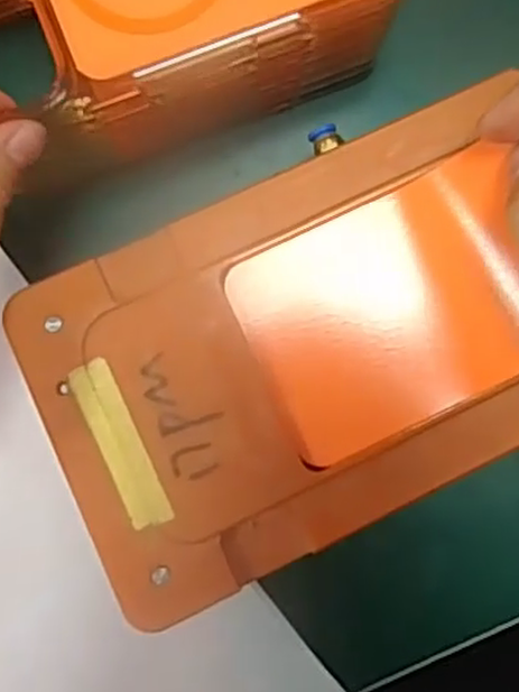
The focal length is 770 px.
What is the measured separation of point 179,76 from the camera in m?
0.243

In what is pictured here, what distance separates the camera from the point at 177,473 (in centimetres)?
24.6

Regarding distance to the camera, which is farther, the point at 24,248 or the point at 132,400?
the point at 24,248

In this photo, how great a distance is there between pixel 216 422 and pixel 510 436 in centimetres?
9.5

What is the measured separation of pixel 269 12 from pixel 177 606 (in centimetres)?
18.9

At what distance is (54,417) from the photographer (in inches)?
10.09

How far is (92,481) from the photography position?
0.836 ft

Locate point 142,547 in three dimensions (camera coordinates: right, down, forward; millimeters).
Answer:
(-35, 61, 253)

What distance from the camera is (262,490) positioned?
245 mm

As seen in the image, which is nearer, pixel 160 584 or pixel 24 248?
pixel 160 584

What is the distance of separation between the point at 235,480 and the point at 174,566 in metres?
0.034

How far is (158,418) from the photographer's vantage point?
246mm

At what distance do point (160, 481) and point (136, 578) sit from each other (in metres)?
0.031

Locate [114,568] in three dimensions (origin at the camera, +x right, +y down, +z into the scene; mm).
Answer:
(-43, 67, 253)

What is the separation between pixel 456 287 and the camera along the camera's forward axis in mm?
249

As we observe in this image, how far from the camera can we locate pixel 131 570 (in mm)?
253

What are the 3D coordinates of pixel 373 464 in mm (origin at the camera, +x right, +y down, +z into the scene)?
(38, 37, 254)

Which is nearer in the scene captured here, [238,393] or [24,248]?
[238,393]

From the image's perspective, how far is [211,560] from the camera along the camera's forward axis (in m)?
0.252

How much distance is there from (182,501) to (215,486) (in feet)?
0.037

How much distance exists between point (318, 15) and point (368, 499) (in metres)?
0.159
